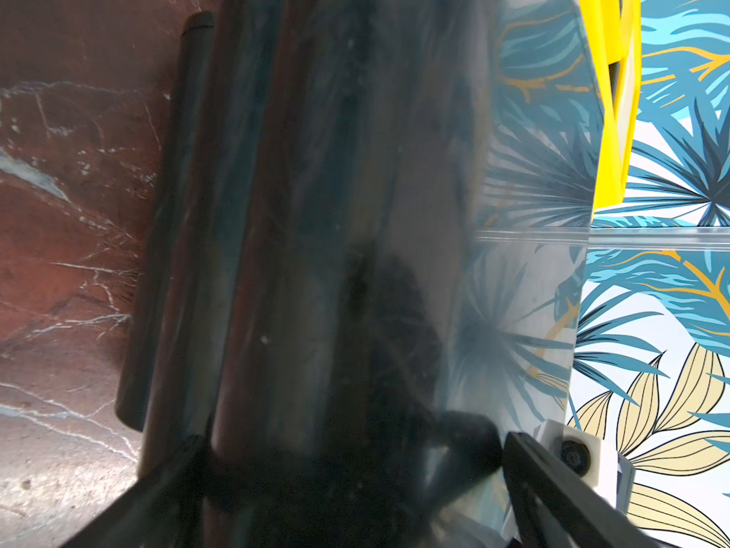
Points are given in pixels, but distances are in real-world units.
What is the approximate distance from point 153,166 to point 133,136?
0.02m

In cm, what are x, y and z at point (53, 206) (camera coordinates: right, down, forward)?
(-15.7, -3.2, 14.8)

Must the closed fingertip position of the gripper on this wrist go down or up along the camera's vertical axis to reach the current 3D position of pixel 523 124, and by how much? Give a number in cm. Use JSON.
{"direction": "up", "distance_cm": 10.1}

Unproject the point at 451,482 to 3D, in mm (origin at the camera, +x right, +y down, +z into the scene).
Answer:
(24, 54, 85)

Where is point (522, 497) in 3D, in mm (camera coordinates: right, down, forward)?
(44, 59, 87)

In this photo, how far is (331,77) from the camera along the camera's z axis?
6.9 centimetres

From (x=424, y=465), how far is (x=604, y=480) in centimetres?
15.8

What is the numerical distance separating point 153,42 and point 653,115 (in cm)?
60.1

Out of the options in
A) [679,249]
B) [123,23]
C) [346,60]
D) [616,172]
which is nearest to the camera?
[346,60]

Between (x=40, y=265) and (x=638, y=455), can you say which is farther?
(x=638, y=455)

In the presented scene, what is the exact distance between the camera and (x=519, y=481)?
0.09m

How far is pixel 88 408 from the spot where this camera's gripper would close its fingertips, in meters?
0.17

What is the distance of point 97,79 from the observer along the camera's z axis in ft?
0.51

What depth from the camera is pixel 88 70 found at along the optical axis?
0.15 meters

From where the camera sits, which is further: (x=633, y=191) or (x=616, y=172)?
(x=633, y=191)

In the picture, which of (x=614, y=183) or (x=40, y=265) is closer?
(x=40, y=265)

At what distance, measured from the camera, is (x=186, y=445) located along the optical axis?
0.276 feet

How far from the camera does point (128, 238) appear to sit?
0.17 metres

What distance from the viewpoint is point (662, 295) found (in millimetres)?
651

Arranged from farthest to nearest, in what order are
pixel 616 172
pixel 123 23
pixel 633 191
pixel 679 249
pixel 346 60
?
pixel 679 249 > pixel 633 191 > pixel 616 172 > pixel 123 23 > pixel 346 60

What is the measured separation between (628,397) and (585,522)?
76.6 centimetres

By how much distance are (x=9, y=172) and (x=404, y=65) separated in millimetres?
187

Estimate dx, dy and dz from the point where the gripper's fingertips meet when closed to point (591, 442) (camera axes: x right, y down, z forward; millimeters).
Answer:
(135, 42, 88)

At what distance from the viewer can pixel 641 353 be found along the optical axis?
25.22 inches

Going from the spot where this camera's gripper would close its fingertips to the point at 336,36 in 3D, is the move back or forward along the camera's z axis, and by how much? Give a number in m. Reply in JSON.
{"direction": "back", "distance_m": 0.027}

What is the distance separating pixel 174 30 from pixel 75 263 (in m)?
0.14

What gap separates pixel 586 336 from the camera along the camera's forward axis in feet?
2.33
